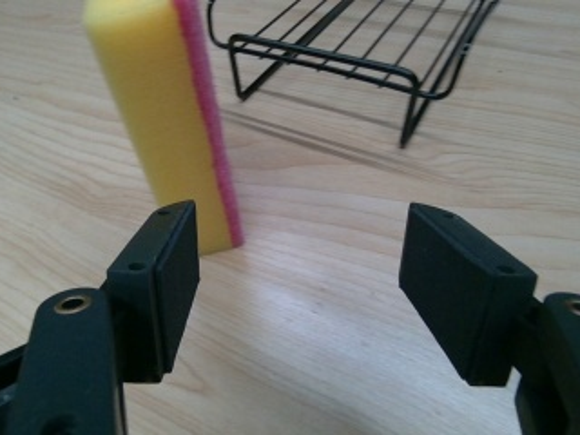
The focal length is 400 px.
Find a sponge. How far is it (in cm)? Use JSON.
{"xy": [147, 31], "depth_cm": 10.2}
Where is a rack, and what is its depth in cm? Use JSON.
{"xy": [399, 49], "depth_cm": 28.7}
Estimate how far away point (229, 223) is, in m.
0.168
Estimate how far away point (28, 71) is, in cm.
30.8
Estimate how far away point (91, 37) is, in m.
0.103
